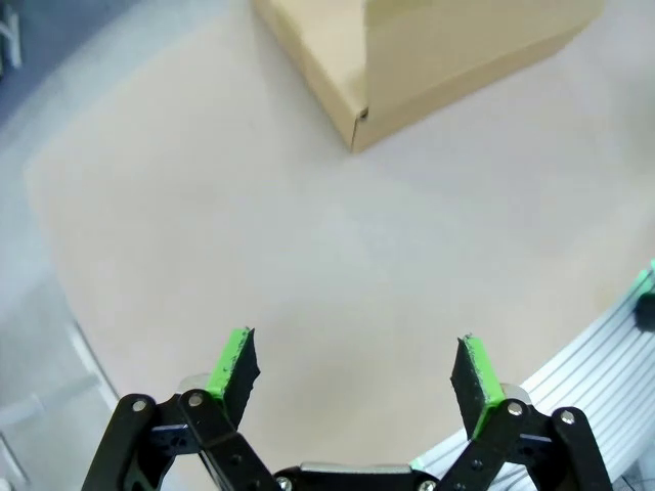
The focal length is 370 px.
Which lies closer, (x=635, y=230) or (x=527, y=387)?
(x=635, y=230)

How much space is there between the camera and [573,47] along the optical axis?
15.91 inches

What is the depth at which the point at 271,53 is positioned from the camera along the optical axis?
1.314 feet

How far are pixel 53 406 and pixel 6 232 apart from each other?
741mm

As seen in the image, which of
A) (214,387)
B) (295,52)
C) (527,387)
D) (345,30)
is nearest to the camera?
(214,387)

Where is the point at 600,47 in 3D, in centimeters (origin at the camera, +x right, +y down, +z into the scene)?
(42.9, -32.1, 40.5)

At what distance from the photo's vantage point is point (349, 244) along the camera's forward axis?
398 mm

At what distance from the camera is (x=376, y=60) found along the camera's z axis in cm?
23.3

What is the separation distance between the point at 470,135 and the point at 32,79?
1.48m

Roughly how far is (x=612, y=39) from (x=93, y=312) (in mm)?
875

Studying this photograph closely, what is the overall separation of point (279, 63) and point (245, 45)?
5.4 cm

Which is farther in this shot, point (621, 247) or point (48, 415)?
point (48, 415)

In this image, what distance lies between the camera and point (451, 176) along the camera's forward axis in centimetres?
39.9

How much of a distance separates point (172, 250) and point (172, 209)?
0.154 ft

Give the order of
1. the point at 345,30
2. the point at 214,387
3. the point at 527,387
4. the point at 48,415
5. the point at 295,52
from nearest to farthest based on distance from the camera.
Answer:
the point at 214,387 < the point at 345,30 < the point at 295,52 < the point at 527,387 < the point at 48,415

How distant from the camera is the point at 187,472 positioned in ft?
1.26

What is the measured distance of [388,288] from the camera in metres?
0.40

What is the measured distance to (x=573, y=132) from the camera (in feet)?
1.32

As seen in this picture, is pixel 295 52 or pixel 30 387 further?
pixel 30 387

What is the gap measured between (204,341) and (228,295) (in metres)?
0.06

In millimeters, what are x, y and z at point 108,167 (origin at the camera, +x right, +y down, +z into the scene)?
(-273, -105, 400)

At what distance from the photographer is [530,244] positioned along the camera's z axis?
398 mm

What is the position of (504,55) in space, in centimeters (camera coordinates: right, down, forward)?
(18.6, -20.6, 32.3)
